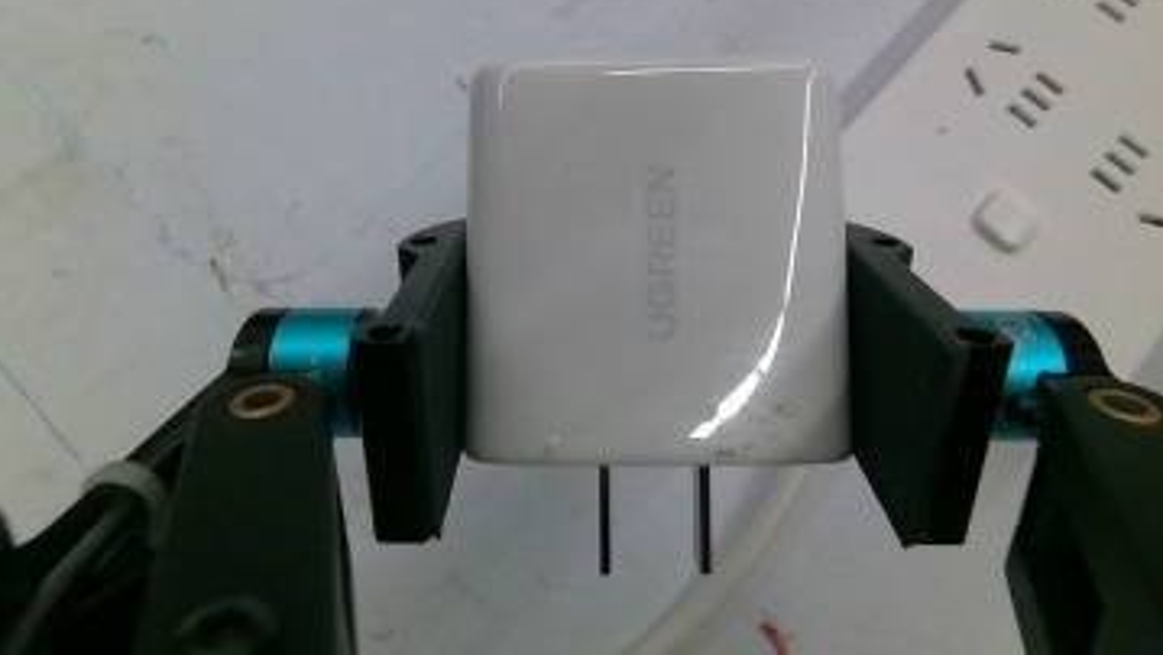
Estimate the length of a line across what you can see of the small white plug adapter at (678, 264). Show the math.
True size ≈ 4.9 cm
Endpoints: (471, 264), (843, 264)
Size in the image = 843 - 471 = 372 px
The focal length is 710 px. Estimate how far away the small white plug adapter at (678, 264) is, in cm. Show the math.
Depth = focal length · true size / size in the image = 710 · 4.9 / 372 = 9.4 cm
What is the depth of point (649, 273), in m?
0.09
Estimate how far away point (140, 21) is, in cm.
21.6
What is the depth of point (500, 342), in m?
0.09
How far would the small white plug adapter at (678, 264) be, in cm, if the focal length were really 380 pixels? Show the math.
Depth = focal length · true size / size in the image = 380 · 4.9 / 372 = 5.0 cm
